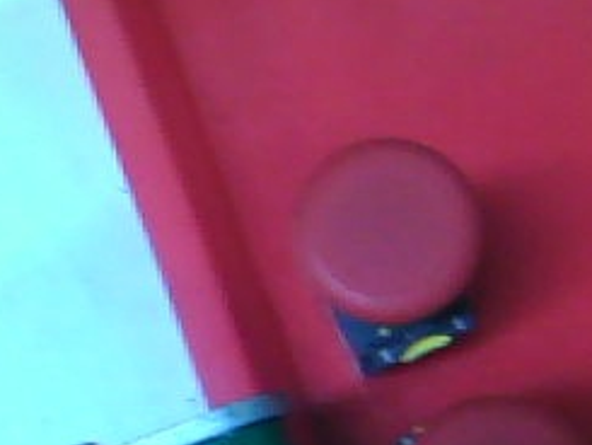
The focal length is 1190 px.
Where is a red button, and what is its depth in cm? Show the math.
Pixel: (387, 211)
Opposite edges: (390, 141), (390, 322)
Apparent size = 322 - 141 = 181 px
True size: about 3.7 cm
Depth = focal length * true size / apparent size = 1190 * 3.7 / 181 = 24.3 cm
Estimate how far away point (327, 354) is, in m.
0.316
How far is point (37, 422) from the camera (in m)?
0.329
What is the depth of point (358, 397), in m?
0.314
